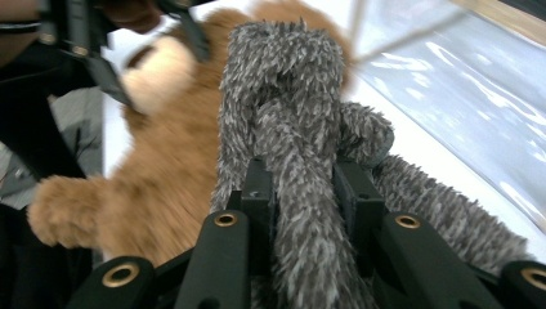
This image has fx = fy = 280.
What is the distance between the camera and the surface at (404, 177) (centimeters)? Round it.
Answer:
10
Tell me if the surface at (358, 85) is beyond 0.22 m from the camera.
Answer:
Yep
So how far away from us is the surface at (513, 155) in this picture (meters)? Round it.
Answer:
0.24
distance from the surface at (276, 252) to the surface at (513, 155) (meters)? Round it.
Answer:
0.27
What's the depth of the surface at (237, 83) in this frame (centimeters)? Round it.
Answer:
10
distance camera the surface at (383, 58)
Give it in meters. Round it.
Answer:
0.35
